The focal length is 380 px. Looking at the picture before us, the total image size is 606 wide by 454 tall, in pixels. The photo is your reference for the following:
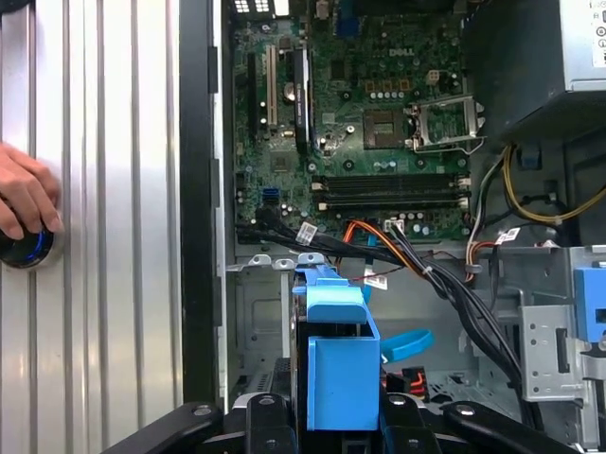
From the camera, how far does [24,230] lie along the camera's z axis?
37.2 centimetres

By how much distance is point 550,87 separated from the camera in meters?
0.27

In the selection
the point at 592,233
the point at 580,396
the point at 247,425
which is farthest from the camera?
the point at 592,233

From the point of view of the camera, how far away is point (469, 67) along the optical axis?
39.5 cm

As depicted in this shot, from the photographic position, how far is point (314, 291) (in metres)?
0.13

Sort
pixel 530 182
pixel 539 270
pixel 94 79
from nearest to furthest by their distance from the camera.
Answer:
1. pixel 539 270
2. pixel 530 182
3. pixel 94 79

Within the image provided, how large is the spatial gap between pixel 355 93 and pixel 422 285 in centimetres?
21.8

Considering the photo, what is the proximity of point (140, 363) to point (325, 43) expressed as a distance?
401mm

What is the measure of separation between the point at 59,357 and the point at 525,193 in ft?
1.76

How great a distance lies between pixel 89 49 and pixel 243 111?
204 mm

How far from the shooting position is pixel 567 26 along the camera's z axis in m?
0.25

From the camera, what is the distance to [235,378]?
0.36 m

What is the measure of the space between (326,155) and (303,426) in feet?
1.04

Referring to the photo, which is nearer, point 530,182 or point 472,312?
point 472,312

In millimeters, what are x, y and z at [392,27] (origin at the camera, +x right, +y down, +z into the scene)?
(99, -219, 401)

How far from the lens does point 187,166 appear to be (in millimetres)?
238

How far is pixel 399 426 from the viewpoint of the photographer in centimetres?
9.7

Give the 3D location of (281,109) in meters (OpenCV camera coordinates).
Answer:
(-0.020, -0.129, 0.396)

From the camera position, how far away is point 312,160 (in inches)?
15.58

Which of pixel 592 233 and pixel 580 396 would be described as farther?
pixel 592 233

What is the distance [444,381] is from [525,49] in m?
0.32

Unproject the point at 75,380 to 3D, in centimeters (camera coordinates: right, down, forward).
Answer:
(-24.7, 16.4, 40.7)

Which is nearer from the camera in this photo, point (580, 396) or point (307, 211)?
point (580, 396)
